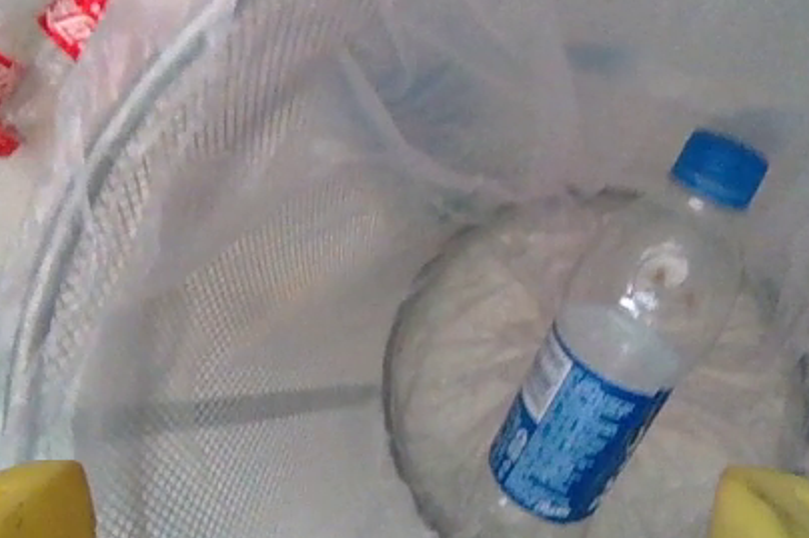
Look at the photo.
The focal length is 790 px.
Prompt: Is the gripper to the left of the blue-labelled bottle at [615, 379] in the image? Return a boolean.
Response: True

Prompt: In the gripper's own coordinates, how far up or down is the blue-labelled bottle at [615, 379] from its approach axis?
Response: You'd move 12.0 cm down.

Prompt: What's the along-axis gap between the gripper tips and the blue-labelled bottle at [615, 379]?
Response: 17.6 cm more.

